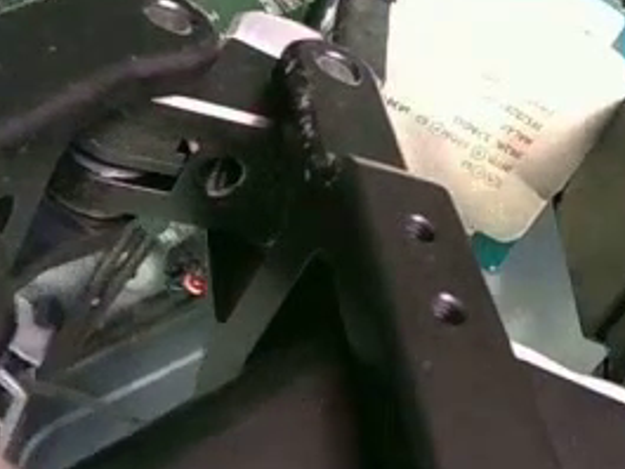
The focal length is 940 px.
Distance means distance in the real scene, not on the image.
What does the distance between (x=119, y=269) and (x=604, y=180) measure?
21.2cm

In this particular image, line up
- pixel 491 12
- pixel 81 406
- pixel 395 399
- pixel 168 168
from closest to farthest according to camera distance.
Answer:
pixel 395 399 < pixel 168 168 < pixel 491 12 < pixel 81 406

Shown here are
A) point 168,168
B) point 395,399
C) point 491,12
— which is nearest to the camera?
point 395,399

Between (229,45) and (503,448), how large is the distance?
0.221ft

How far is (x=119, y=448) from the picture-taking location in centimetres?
7.0

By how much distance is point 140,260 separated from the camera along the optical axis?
1.065ft

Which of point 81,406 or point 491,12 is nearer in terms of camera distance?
point 491,12

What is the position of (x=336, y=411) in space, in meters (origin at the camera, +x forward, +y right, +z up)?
(0.078, 0.002, -0.014)

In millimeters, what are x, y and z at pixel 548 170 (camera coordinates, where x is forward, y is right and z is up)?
(156, 40, 11)

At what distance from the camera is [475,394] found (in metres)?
0.075

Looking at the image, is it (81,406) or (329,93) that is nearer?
(329,93)

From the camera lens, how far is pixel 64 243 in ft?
0.340

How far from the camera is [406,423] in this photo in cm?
7.1

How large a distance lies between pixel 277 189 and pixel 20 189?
0.030 meters

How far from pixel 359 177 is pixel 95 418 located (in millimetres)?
263

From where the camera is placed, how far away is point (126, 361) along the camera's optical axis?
1.139ft

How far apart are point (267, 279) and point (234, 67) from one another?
28 mm

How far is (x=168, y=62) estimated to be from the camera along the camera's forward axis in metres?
0.102

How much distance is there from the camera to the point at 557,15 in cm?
14.5

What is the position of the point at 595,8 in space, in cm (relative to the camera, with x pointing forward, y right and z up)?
(14.5, 4.6, 3.6)

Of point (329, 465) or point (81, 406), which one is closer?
point (329, 465)

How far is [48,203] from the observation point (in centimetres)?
10.3
